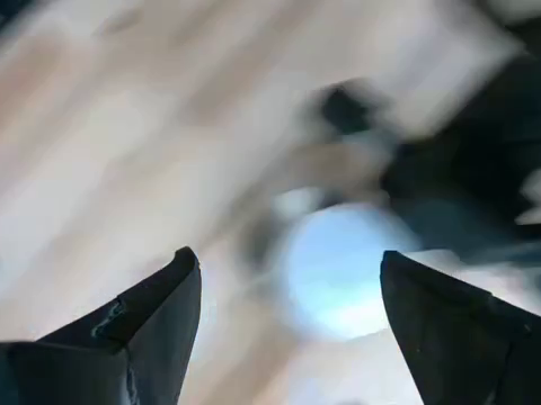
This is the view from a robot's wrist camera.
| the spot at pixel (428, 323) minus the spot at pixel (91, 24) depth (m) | -0.222 |
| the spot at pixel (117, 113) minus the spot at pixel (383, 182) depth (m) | 0.070 |
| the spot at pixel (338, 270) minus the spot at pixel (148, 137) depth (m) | -0.068 |
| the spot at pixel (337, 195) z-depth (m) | 0.306 |
